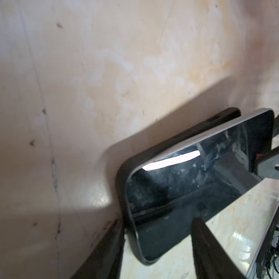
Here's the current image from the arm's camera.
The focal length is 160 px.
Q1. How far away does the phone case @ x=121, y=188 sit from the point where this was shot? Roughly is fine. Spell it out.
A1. Eighty-six millimetres

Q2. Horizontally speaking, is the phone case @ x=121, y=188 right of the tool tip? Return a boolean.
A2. False

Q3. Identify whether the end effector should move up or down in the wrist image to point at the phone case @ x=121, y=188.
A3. Up

